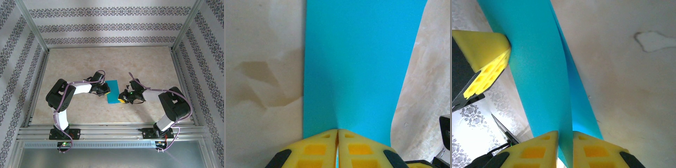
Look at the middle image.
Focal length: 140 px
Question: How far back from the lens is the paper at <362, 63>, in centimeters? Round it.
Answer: I'd estimate 8cm.

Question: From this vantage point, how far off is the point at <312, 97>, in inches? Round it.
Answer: About 3in from the camera.

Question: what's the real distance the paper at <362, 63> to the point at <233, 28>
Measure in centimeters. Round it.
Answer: 6cm or so.

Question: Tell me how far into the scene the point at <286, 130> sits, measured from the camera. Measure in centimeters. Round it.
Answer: That's 7cm.

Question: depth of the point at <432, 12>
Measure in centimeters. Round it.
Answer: That's 11cm.

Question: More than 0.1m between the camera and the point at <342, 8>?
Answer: Nope.

